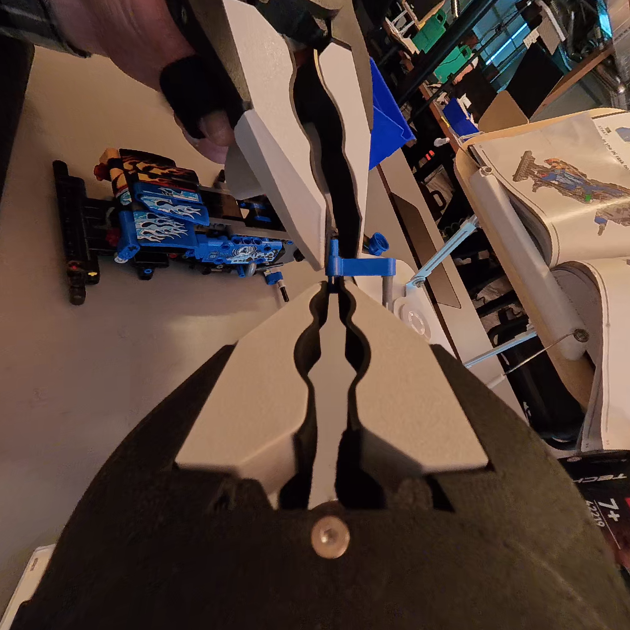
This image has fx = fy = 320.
What's the depth of the partly built model at pixel <165, 221> in this frame (mm)? Number only.
203

What's the spatial distance between the partly built model at pixel <165, 221> and the instruction booklet at pixel <598, 200> (mm)? Number only.
366

Looking at this photo, what's the depth of the instruction booklet at pixel <598, 200> (mm)? Number only.
282

Taking 300 millimetres as the threshold, is the surface at <0, 253> beyond it from the camera? (yes/no)
no

which one is more distant the surface at <442, 533> or the surface at <229, 221>
surface at <229, 221>

Estimate how far the surface at <0, 253> lies from the surface at <442, 533> in the physical scene. (in mm) Number only.
253

Is the surface at <363, 506> at a shallower depth than the surface at <430, 139>? (yes/no)
yes

